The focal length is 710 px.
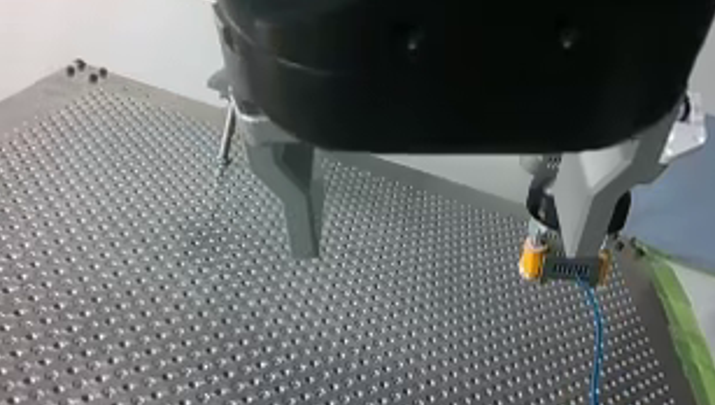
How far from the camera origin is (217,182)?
798 mm

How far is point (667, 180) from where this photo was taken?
1166mm

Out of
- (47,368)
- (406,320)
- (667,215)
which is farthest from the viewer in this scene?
(667,215)

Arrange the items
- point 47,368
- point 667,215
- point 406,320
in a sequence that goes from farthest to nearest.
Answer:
1. point 667,215
2. point 406,320
3. point 47,368

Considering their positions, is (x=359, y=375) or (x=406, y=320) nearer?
(x=359, y=375)

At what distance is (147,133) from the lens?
2.803 ft

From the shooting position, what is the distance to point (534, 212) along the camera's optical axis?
0.529m

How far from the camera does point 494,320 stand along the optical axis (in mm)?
710

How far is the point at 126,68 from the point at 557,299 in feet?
3.426

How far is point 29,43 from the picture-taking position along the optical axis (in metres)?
1.466

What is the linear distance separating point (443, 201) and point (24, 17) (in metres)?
0.999

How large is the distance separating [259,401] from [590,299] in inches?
16.49

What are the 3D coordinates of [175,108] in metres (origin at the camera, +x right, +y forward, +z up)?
(-0.237, 0.939, 0.123)

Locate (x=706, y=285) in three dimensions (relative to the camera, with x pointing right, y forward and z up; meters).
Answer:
(0.473, 0.941, -0.112)

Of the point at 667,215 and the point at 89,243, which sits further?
the point at 667,215

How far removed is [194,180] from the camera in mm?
787

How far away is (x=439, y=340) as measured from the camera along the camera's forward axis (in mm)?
651

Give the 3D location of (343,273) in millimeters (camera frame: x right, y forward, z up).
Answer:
(-14, 707, -71)

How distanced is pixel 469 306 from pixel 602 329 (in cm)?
15.2

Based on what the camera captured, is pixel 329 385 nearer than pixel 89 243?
Yes

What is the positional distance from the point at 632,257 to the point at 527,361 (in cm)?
35.8

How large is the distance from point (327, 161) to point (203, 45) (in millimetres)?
617

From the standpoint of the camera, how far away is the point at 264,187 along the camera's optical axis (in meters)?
0.818
